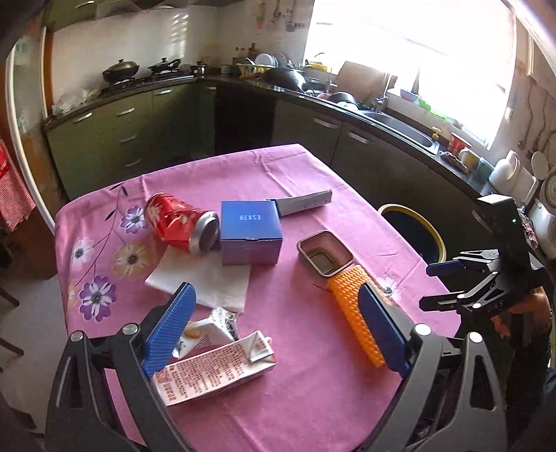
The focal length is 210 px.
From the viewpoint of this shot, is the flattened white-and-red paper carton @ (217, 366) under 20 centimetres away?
Yes
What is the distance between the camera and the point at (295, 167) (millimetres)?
Maybe 490 millimetres.
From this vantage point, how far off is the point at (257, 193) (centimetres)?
It's about 40.8 centimetres away.
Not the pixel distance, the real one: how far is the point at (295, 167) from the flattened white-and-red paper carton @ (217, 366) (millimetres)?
It's about 438 millimetres.
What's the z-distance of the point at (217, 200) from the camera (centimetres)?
The depth is 37.9 centimetres.
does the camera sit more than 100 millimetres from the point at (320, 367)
Yes
